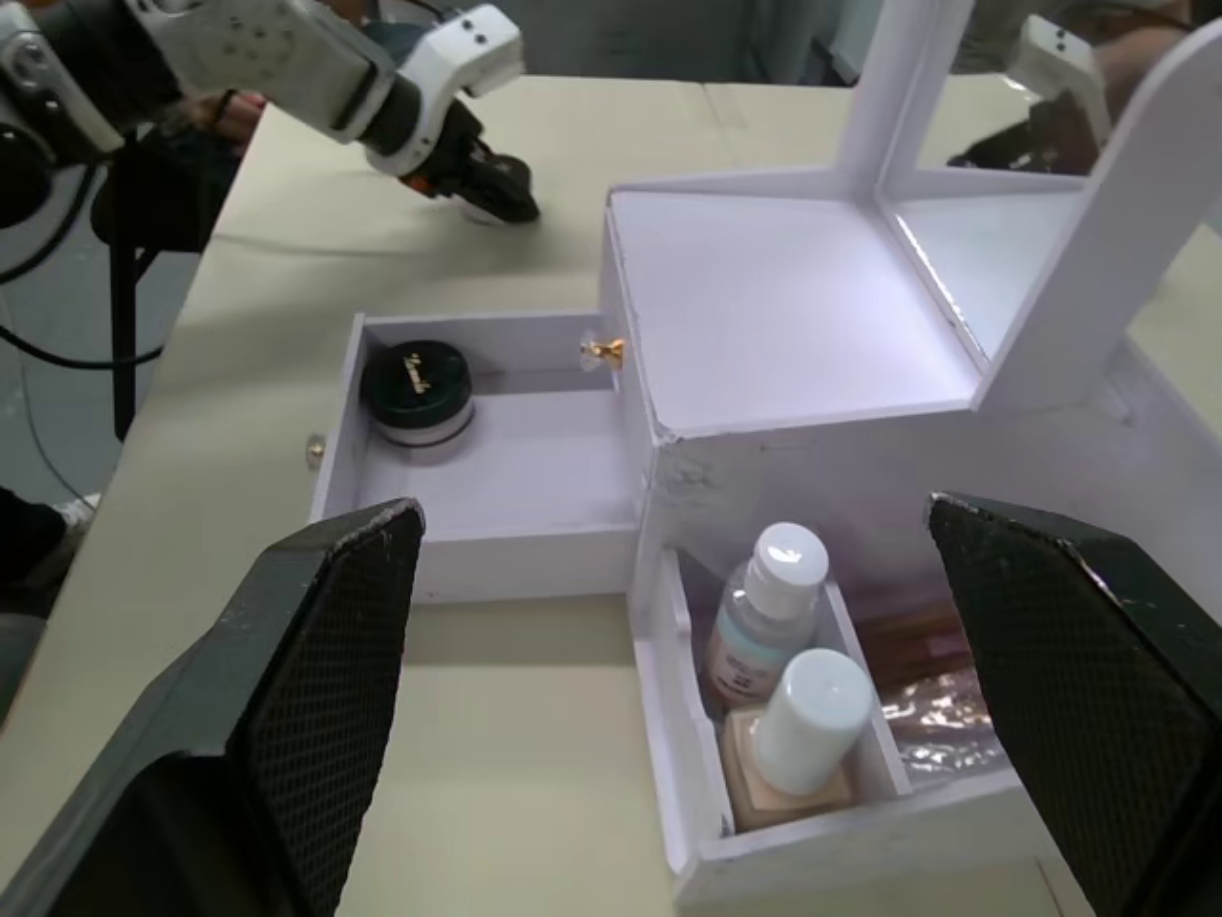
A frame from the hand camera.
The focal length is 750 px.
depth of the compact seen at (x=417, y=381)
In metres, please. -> 0.370
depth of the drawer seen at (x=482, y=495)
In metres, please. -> 0.367
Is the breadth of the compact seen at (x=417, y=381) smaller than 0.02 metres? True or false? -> false
